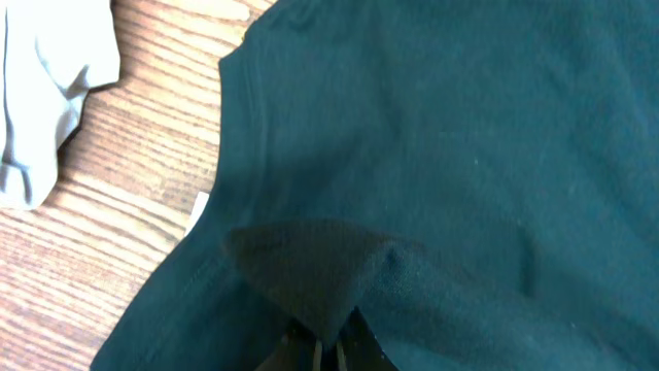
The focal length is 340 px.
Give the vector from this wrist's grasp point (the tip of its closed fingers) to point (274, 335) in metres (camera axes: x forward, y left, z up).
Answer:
(0.064, 0.026, -0.037)

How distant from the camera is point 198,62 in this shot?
188mm

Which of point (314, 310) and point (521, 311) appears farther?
point (521, 311)

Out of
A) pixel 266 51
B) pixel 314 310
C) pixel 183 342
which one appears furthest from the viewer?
pixel 266 51

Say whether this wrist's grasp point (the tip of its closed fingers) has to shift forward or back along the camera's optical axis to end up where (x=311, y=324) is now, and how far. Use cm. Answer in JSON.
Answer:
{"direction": "back", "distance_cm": 2.5}

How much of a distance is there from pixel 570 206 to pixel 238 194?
18.2 cm

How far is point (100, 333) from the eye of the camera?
167mm

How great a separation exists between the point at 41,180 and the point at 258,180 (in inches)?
3.99

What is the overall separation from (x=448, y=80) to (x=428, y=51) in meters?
0.02

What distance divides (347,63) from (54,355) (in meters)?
0.21

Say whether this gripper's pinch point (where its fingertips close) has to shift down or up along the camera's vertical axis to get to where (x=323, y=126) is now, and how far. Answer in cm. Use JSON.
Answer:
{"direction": "up", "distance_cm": 6.6}

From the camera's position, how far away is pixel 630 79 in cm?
18.0

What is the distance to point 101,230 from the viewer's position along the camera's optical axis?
173 mm

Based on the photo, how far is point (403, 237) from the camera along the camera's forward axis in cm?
18.0

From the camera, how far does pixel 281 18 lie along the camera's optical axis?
18.6cm

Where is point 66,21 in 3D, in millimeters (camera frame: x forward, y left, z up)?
(149, 119, 74)

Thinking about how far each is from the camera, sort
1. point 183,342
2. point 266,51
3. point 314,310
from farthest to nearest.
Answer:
point 266,51 > point 183,342 > point 314,310

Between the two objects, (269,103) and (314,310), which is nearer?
(314,310)

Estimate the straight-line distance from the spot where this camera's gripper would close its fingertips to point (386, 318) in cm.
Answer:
8.2

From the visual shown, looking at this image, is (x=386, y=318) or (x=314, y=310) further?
(x=386, y=318)

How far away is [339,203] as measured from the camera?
0.592 ft

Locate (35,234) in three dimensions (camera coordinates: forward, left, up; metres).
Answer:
(0.171, 0.152, -0.025)

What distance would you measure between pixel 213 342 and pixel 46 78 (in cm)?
14.4

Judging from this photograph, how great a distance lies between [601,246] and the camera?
0.18m

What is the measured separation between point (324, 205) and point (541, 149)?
4.94 inches

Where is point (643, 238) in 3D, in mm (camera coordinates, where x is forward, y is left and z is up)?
(180, -170, -28)

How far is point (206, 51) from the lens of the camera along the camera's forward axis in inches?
7.43
